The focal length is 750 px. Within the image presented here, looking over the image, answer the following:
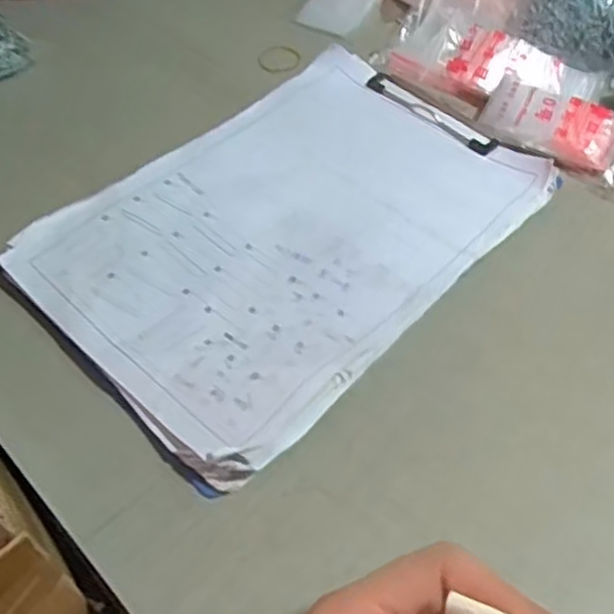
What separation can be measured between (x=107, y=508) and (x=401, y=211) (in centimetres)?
23.9

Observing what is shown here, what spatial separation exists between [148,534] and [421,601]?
0.159 meters

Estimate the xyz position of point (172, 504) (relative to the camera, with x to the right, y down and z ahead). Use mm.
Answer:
(-65, 96, 384)

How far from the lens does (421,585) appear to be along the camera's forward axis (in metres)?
0.272

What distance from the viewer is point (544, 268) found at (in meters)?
0.454

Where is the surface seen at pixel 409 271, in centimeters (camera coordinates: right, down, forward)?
(6.1, -2.1, 43.9)

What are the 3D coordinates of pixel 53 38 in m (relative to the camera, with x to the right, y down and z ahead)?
(-0.203, -0.216, 0.597)

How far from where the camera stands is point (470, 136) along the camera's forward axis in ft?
1.669

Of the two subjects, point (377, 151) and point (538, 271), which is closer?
point (538, 271)

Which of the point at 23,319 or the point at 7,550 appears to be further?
the point at 23,319

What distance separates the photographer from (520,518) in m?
0.374

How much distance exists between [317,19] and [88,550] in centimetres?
43.1

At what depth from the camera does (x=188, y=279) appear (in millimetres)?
450

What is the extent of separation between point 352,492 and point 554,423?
0.378 feet

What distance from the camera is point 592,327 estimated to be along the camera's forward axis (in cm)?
43.0

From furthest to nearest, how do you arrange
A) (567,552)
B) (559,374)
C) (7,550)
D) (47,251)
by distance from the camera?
(47,251) > (559,374) > (567,552) > (7,550)

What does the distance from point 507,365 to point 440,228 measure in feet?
0.312

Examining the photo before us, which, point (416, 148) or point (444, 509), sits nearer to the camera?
point (444, 509)

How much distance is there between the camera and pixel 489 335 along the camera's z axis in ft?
1.404

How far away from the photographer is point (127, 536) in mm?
380

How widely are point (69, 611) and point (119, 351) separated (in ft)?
0.424

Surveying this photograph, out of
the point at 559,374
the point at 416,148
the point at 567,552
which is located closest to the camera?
the point at 567,552

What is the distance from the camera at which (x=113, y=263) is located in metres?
0.452
